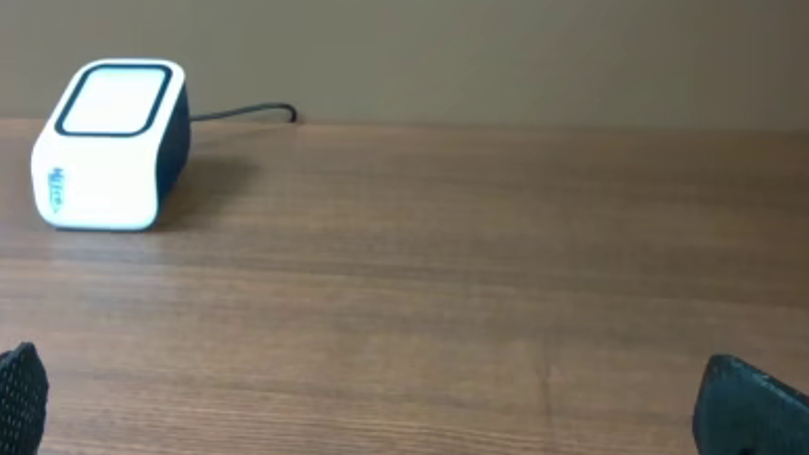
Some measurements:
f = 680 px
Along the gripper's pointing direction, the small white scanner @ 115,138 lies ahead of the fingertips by 14.0 inches.
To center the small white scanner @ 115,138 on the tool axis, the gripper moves 7.1 inches left and 4.9 inches down.
